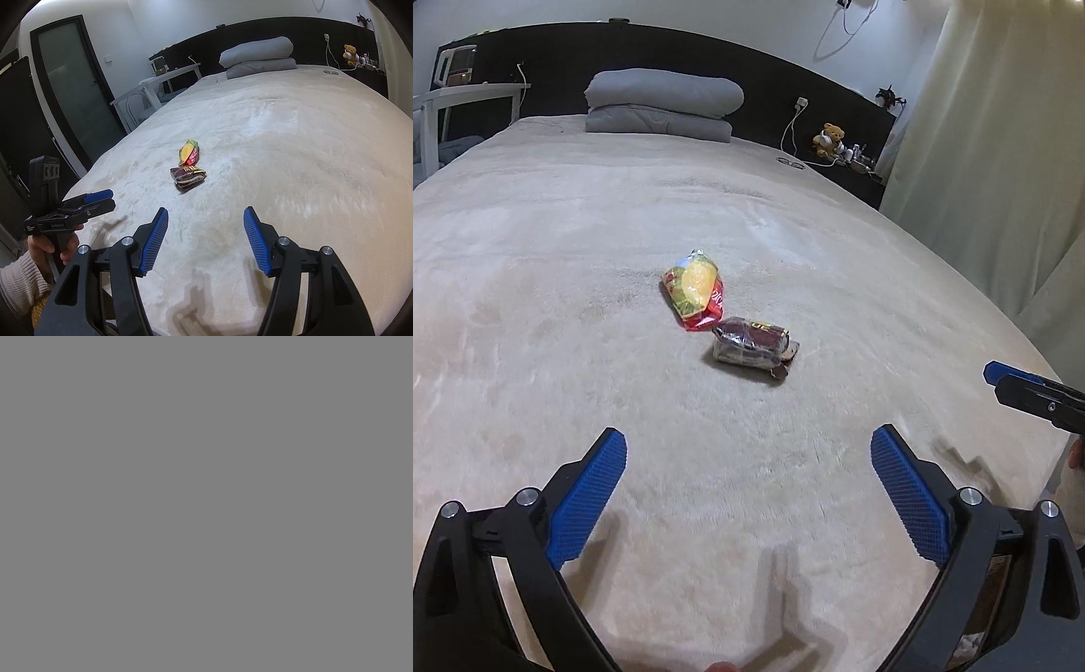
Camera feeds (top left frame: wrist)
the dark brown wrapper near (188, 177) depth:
0.275 m
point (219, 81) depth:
1.275 m
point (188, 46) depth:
1.492 m
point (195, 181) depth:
0.275 m
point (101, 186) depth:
0.424 m
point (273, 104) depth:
0.431 m
